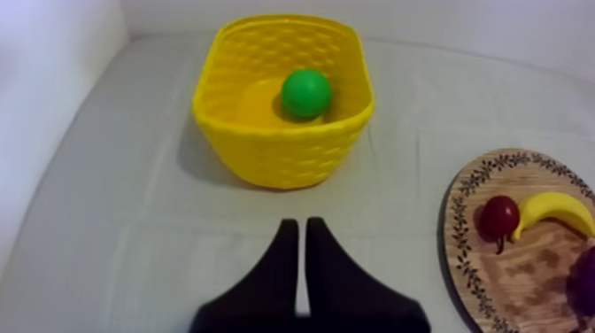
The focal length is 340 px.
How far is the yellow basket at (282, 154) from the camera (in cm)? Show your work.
Real span ≈ 19.0 cm
Opposite edges: (193, 101), (373, 101)
Span in the image = 373 - 193 = 180 px
Distance = focal length × real span / span in the image = 340 × 19.0 / 180 = 35.9 cm
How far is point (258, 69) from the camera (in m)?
0.501
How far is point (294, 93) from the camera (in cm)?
44.2
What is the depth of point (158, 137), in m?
0.462
